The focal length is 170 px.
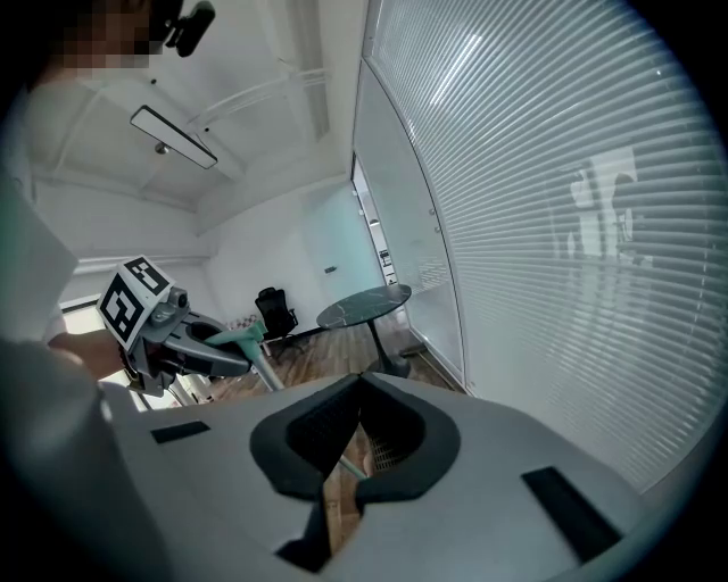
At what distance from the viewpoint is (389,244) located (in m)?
1.801

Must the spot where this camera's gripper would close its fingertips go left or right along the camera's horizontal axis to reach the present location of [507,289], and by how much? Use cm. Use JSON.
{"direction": "right", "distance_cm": 55.7}

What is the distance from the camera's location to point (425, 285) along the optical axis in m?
1.257

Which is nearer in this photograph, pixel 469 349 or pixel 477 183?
pixel 477 183

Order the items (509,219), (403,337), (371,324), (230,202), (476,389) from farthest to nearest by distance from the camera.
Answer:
(230,202)
(403,337)
(371,324)
(476,389)
(509,219)

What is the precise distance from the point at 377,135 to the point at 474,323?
1.438 meters

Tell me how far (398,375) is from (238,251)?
3007 millimetres

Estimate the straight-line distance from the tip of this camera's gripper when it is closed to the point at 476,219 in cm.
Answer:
74.5

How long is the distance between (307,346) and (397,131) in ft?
8.879

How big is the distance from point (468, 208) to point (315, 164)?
9.244 ft

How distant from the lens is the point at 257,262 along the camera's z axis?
2580 millimetres

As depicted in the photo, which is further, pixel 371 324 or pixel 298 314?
pixel 298 314

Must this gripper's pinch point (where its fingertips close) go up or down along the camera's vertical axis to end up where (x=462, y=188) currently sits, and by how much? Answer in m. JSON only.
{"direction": "up", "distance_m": 0.457}

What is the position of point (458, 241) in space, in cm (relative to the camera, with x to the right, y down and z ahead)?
(45.9, -21.5, 74.8)

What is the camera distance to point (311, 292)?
8.916 ft

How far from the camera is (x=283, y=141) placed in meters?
2.269

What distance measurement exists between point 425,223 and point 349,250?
1.850m

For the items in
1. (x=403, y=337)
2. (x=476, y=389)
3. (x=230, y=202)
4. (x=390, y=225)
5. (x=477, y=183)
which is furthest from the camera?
(x=230, y=202)

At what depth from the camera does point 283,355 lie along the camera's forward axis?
240.1 centimetres

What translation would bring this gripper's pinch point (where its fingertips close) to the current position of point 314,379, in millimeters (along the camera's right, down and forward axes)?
(-510, 941, 1576)

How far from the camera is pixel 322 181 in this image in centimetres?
252.3

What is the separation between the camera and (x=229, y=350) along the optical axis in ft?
0.576

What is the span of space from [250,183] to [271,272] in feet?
5.333

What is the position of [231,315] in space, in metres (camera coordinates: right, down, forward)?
(-2.345, 0.518, 2.627)

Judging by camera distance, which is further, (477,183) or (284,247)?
(284,247)

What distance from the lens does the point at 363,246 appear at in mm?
2695

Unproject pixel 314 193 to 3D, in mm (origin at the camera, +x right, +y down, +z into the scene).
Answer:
(-779, -1501, 2537)
